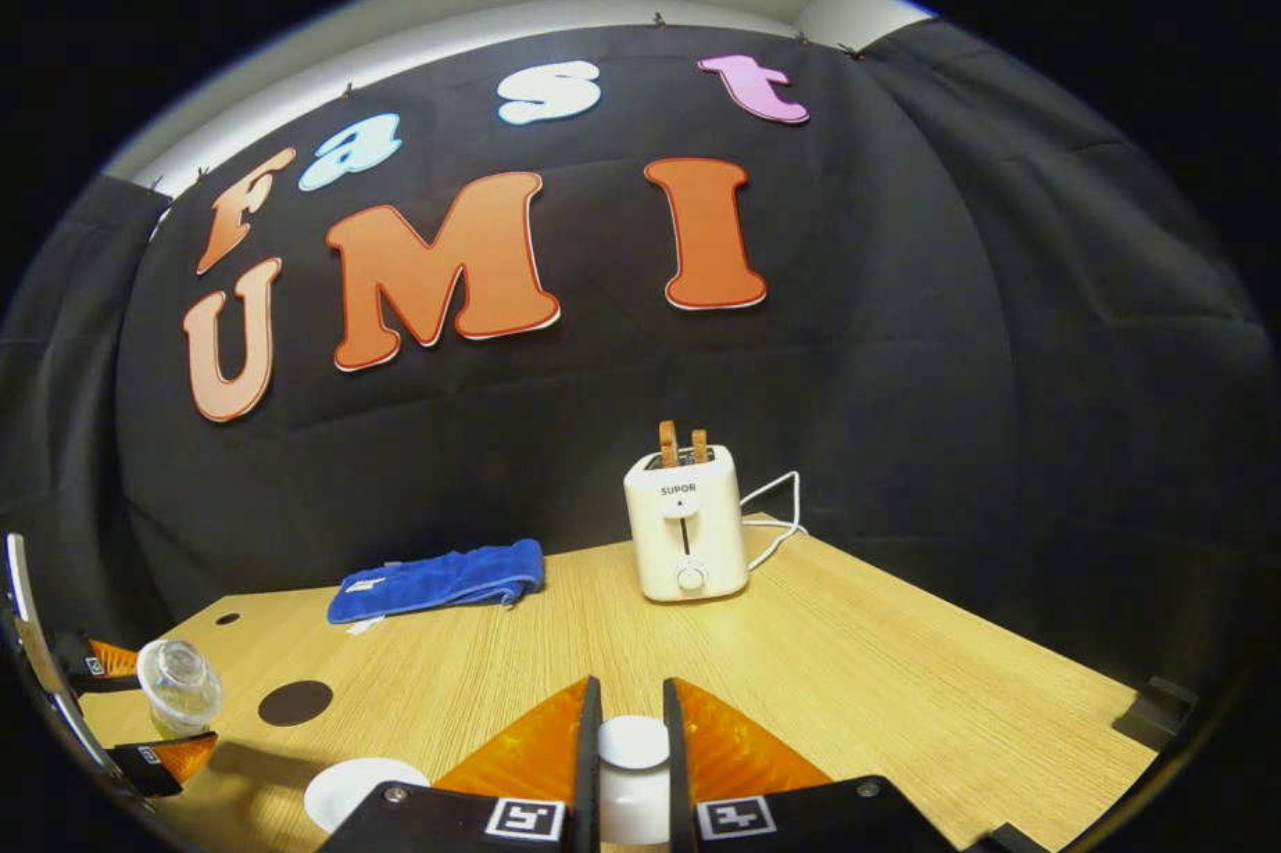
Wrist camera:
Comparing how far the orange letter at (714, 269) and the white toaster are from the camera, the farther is the orange letter.
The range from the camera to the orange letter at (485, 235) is 0.544 m.
